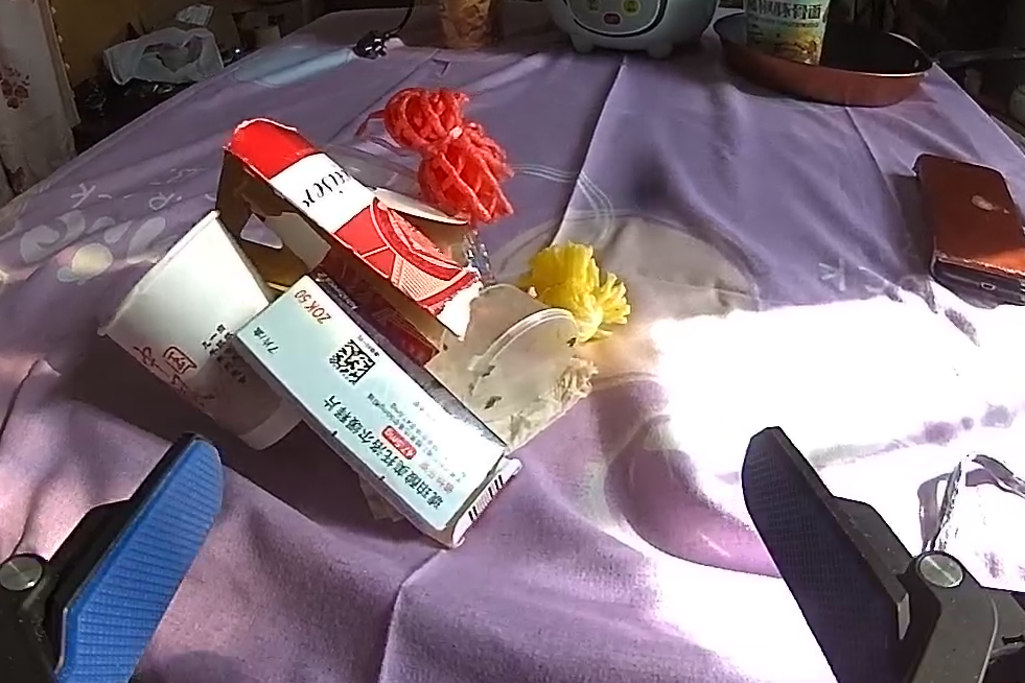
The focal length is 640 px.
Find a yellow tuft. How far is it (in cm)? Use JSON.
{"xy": [581, 281], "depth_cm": 28.5}
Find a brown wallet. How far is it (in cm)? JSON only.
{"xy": [980, 225], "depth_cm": 32.1}
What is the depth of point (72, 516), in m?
0.208
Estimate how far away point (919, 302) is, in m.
0.298
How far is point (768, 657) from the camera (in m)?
0.156
